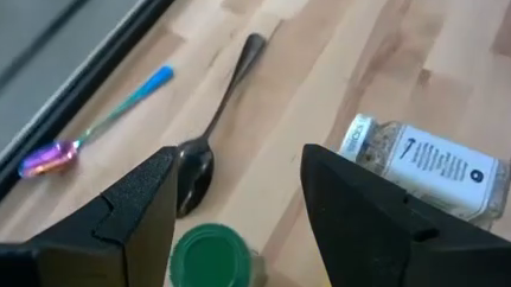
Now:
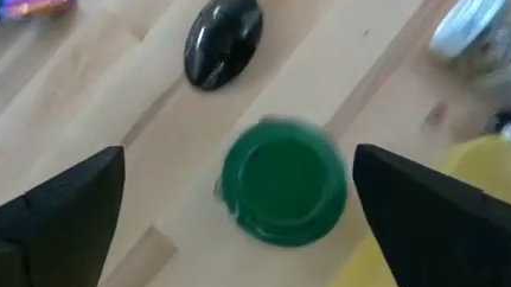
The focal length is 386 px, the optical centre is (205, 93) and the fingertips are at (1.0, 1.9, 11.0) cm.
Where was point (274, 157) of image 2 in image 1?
[205, 248]
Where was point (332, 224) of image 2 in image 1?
out of view
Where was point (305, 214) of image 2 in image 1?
out of view
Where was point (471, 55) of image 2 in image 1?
[361, 164]
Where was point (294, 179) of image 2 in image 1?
[217, 264]
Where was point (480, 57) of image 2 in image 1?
[368, 165]
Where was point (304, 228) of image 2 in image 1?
out of view
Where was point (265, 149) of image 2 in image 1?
[200, 242]
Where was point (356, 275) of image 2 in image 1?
out of view
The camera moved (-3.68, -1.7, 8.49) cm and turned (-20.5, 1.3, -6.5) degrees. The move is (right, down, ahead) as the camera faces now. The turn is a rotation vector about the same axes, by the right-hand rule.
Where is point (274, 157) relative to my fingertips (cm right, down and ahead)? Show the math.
In image 1: (205, 248)
Lens distortion: small
With the camera's turn undone = (205, 248) rotated by (20.5, -1.3, 6.5) degrees = (188, 101)
Parallax in x = 188 - 274 = -86 px
Pixels from centre = 188 - 205 = -17 px
Depth = (focal length * move right - pixels from centre * move ahead) / parallax = (386 * (-3.68) - (-17) * 8.49) / (-86) = (-1420.48 - (-144.33)) / (-86) = -1276.15 / (-86) = 14.8 cm
Right of the camera = (x - centre x) * depth / focal length = (274 - 205) * 14.8 / 386 = 2.6 cm
Down from the camera = (y - centre y) * depth / focal length = (157 - 93) * 14.8 / 386 = 2.5 cm
From the fingertips = (right, down, depth) - fingertips = (2.6, 2.5, 14.8) - (1.0, 1.9, 11.0) = (1.6, 0.6, 3.8) cm
Is that point where the fingertips would close? no
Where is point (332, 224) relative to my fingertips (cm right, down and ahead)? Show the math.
In image 1: out of view, so can't triangulate
Depth: about 13.3 cm
Right of the camera = (x - centre x) * depth / focal length = (332 - 205) * 13.3 / 386 = 4.4 cm
Down from the camera = (y - centre y) * depth / focal length = (224 - 93) * 13.3 / 386 = 4.5 cm
From the fingertips = (right, down, depth) - fingertips = (4.4, 4.5, 13.3) - (1.0, 1.9, 11.0) = (3.4, 2.6, 2.3) cm
Is that point where the fingertips would close? no
